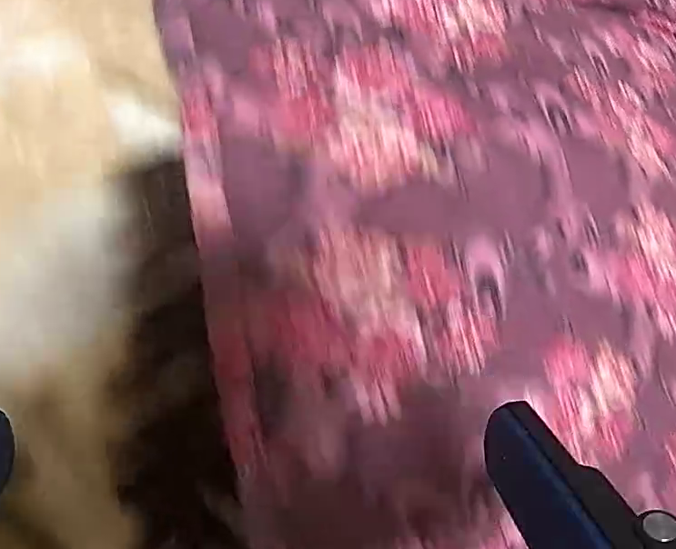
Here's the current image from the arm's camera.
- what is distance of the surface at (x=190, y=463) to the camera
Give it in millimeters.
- That's 129 mm.
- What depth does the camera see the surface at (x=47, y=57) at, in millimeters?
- About 156 mm from the camera.
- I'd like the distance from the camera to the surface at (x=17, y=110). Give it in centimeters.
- It's about 14.6 cm away.
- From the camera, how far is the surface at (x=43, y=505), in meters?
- Depth: 0.110 m.
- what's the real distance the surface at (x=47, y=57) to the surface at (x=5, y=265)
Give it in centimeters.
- Roughly 7.6 cm in a straight line.
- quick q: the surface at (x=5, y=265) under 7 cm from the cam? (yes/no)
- no
